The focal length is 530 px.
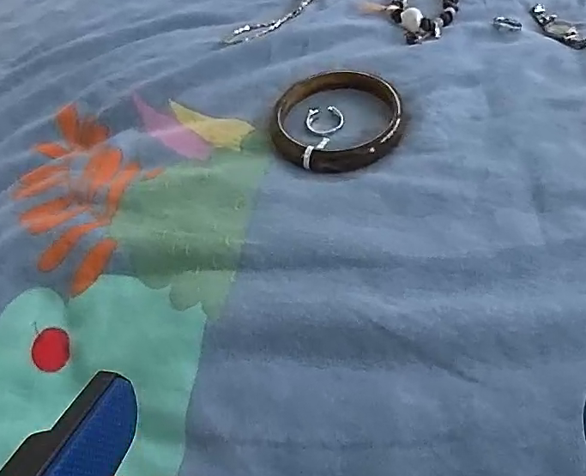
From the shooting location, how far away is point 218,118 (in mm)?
304

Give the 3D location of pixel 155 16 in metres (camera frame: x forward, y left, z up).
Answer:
(0.406, 0.119, 0.183)

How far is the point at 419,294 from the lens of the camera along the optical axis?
0.210m

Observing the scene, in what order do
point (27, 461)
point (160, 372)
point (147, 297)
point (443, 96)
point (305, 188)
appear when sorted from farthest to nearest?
point (443, 96), point (305, 188), point (147, 297), point (160, 372), point (27, 461)

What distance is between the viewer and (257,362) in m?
0.204

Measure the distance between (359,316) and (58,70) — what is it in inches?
12.47

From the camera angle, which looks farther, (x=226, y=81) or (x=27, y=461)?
(x=226, y=81)

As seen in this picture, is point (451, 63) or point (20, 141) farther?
point (20, 141)

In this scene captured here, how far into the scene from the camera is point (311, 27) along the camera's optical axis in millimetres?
348

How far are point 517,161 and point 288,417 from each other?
16.7 centimetres

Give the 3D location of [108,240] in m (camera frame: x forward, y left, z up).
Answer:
(0.257, 0.094, -0.002)

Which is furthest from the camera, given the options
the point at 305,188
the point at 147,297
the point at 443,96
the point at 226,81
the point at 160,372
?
the point at 226,81

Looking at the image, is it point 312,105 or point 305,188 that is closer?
point 305,188

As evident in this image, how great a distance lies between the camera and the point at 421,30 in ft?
1.091

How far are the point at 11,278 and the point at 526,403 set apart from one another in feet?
0.838

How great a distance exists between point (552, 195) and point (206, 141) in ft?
0.616

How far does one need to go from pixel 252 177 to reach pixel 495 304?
0.135m

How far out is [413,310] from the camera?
20.6 cm

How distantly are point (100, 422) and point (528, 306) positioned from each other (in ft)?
0.549

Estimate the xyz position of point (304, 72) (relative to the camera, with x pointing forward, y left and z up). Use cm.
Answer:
(31.7, -0.6, 10.3)

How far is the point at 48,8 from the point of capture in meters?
0.487

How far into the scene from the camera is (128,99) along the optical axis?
0.330 meters

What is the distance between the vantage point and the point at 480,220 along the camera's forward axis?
0.229 metres
